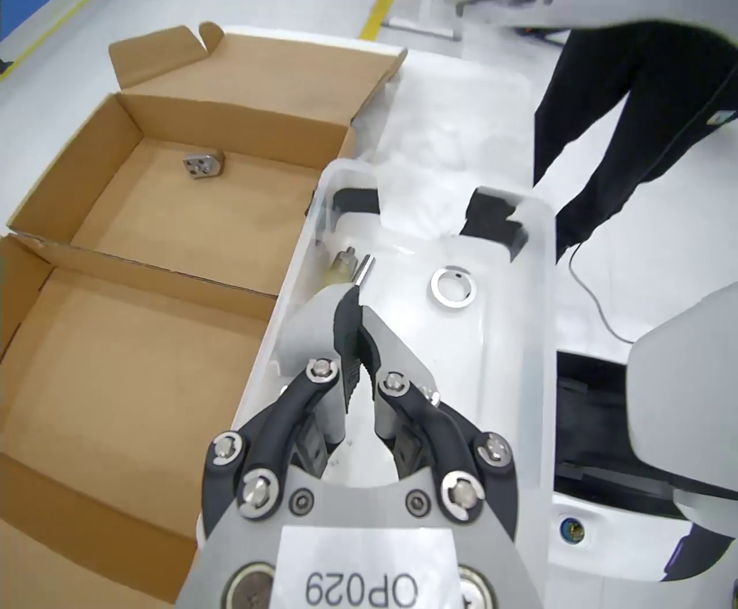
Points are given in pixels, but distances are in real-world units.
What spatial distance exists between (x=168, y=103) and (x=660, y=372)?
65.0cm

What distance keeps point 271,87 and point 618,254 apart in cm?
145.1

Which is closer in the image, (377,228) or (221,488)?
(221,488)

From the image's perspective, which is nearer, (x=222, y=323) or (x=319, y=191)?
(x=319, y=191)

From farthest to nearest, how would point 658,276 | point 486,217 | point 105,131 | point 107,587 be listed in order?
point 658,276, point 105,131, point 486,217, point 107,587

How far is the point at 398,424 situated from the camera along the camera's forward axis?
8.6 cm

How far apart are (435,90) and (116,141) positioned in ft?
1.53

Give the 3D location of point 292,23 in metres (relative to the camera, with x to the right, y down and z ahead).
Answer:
(-0.394, -1.682, 1.513)

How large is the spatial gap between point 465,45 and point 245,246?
1926 millimetres

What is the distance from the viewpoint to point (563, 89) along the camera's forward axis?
0.64 metres

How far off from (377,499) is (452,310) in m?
0.25

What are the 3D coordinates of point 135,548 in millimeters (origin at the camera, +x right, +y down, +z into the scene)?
(-161, 171, 180)

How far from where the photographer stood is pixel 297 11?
1557mm

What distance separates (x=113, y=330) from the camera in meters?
0.28

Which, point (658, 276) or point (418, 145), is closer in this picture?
point (418, 145)

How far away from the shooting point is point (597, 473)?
57.1 cm

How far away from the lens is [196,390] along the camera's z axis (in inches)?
10.19

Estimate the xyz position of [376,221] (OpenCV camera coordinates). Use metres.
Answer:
(0.021, -0.106, 0.330)

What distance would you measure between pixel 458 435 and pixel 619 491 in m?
0.80

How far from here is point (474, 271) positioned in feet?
1.02

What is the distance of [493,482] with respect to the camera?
2.59 inches

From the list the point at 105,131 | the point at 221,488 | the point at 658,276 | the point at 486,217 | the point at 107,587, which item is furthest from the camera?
the point at 658,276

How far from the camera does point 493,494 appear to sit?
0.208 ft
